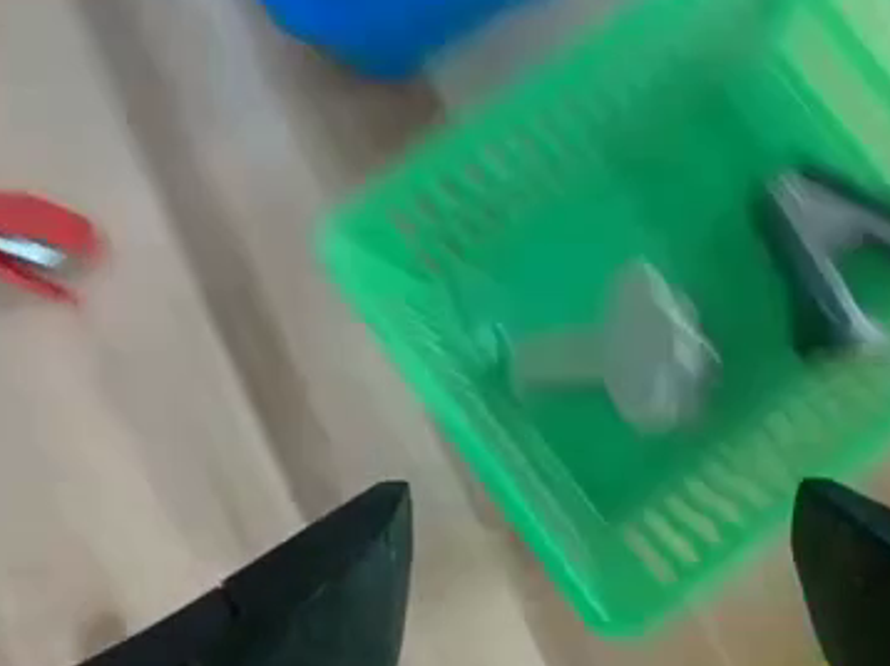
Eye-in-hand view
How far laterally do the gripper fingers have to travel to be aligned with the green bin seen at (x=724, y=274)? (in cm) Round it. Approximately 4cm right.
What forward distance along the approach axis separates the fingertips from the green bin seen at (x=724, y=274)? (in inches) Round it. 5in.
